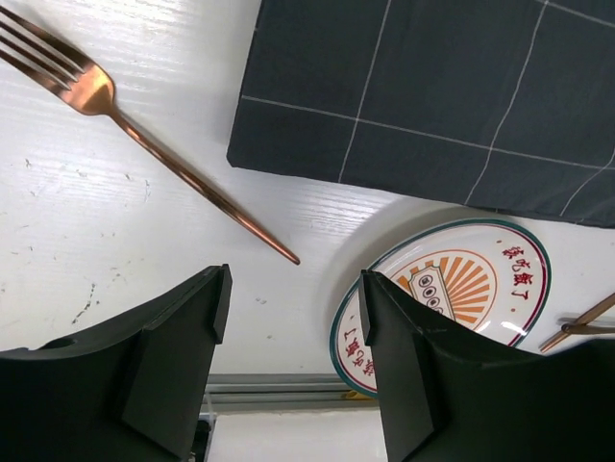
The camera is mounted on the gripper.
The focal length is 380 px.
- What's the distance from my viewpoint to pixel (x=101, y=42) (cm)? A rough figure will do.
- approx. 19 centimetres
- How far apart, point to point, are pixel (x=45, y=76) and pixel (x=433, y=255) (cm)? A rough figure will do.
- approx. 28 centimetres
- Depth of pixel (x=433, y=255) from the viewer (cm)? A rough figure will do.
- approx. 30 centimetres
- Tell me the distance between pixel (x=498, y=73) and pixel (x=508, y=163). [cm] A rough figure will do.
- approx. 6 centimetres
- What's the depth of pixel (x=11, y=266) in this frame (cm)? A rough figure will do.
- approx. 24 centimetres
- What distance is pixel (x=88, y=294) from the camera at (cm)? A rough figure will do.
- approx. 26 centimetres
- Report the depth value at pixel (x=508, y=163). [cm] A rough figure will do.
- approx. 26 centimetres
